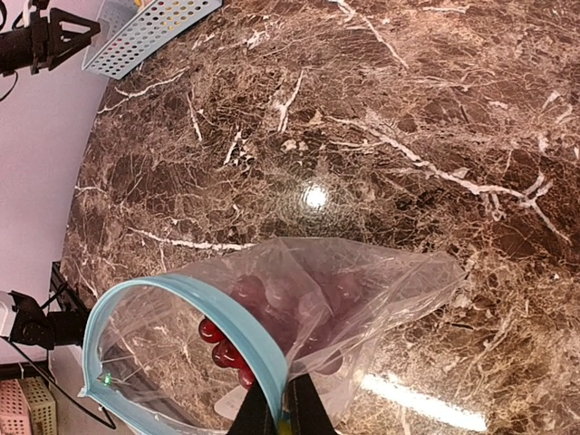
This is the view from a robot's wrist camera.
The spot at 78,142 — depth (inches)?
approx. 22.3 in
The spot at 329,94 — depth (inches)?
approx. 10.8 in
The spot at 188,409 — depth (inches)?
approx. 12.5 in
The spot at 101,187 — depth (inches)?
approx. 18.8 in
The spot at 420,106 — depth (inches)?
approx. 9.0 in
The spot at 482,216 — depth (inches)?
approx. 7.7 in
